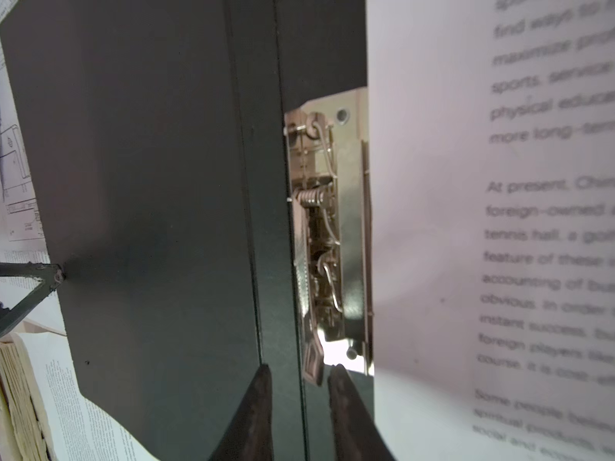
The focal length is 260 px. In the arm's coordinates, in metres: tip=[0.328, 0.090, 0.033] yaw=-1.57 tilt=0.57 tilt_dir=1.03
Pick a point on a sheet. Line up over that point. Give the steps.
Sheet: pixel (521, 101)
Spot straight below the gripper: (309, 361)
Gap right in the picture ~ 0.057 m
Gap up in the picture ~ 0.086 m
Picture right, in the arm's axes = (cos(yaw), sin(yaw)) = (cos(-1.57), sin(-1.57)) = (0.001, -1.000)
Picture up, in the arm's axes = (-sin(yaw), cos(yaw)) = (1.000, 0.001)
Move = gap right * picture right + gap up * picture up = 0.057 * (0.001, -1.000) + 0.086 * (1.000, 0.001) = (0.086, -0.057) m
Target = tip + move = (0.328, 0.090) + (0.086, -0.057) = (0.414, 0.033) m
Length of the move = sqrt(0.086**2 + (-0.057)**2) = 0.103 m
Lined up before the move (within 0.02 m)? 0.103 >= 0.02, so no
